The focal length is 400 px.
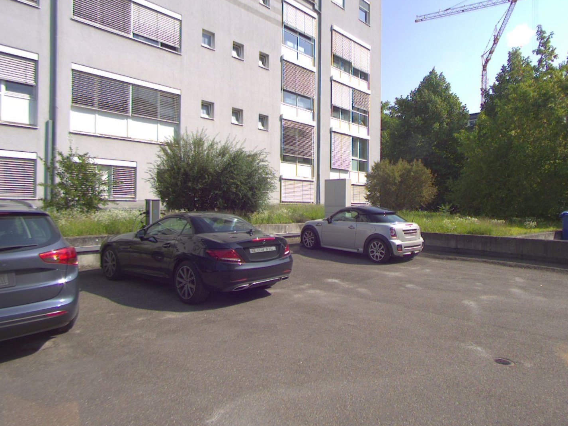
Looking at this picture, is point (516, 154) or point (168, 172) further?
point (516, 154)

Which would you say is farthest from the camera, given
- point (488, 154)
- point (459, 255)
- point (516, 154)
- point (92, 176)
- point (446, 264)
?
point (488, 154)

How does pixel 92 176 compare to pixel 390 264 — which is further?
pixel 92 176

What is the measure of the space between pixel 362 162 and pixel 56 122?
819 inches

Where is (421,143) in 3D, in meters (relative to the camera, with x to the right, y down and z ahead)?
(11.75, -5.73, 33.20)

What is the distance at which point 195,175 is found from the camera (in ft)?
39.7

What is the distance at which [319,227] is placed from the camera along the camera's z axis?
37.8ft

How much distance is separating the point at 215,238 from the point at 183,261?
2.16 ft

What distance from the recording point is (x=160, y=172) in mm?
12061

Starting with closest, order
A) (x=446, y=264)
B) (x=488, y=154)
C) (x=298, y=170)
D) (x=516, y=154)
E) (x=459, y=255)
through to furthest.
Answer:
(x=446, y=264) → (x=459, y=255) → (x=516, y=154) → (x=488, y=154) → (x=298, y=170)

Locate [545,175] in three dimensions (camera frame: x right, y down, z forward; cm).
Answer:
(1348, -187, 1983)

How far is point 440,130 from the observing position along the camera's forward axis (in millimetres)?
32449

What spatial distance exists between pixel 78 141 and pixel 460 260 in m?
12.7

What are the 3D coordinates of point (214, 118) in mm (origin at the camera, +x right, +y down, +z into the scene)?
(-3116, -4106, 17812)

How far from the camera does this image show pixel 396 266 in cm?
914

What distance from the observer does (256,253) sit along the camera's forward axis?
6.19 meters

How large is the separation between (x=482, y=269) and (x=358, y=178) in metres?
17.9

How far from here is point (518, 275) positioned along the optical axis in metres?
8.08

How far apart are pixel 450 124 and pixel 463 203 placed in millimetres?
17324

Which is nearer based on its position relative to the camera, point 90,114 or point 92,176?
point 92,176

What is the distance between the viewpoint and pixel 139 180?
15397 millimetres

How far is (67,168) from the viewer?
1169cm

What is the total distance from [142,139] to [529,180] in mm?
16030
